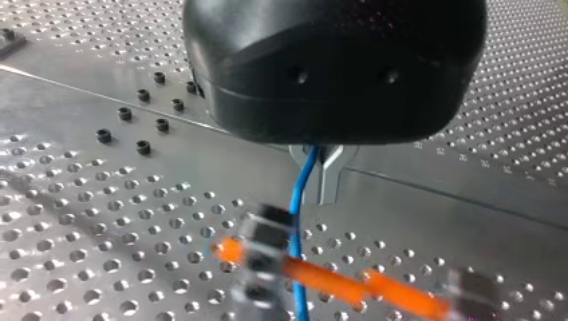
> Point [182, 64] is how far from the camera in inches?
15.3in
> point [485, 62] vs point [503, 167], which is further away
point [485, 62]
> Where along the depth axis is point [146, 123], counting from the camera in inches?
12.5in
> Could you estimate how far point [32, 252] is from the camera in inches?
8.8in
> Camera-to-point [170, 182] range in inches?
11.0in
> Along the viewing direction, how far away is point [158, 246] in inches?
9.5in
> If you stretched a string from point [170, 182] straight to point [182, 64], how long would it be in inches?
6.2in
